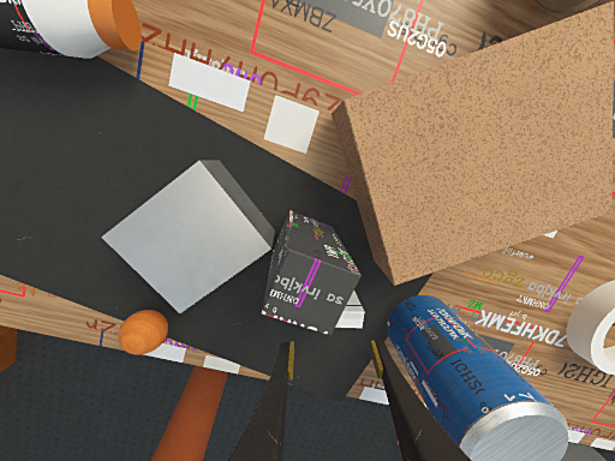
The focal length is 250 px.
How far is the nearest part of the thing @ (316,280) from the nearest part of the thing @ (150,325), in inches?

4.5 inches

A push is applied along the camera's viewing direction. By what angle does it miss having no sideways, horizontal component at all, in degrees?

16 deg

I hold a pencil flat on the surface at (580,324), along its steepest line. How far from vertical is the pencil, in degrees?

0 deg

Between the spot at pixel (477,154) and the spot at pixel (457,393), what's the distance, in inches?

6.0 inches

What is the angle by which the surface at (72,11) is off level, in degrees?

30 deg

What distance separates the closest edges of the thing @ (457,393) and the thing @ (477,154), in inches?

1.9 inches

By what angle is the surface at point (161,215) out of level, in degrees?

0 deg

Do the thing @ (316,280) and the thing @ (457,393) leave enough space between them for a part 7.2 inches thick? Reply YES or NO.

NO

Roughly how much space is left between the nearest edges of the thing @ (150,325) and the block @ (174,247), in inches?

1.6 inches

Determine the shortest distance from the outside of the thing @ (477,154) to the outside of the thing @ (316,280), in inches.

1.1 inches

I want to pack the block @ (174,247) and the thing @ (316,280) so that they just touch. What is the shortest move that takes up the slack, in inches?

0.2 inches

